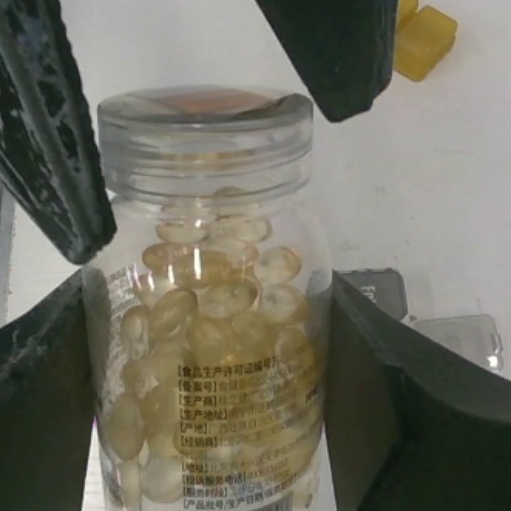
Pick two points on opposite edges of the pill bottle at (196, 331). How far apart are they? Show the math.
Real span ~ 4.6 cm
Opposite edges: (88, 331), (328, 331)
Apparent span = 328 - 88 = 240 px
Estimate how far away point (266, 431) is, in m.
0.111
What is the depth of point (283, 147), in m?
0.098
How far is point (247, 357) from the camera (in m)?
0.105
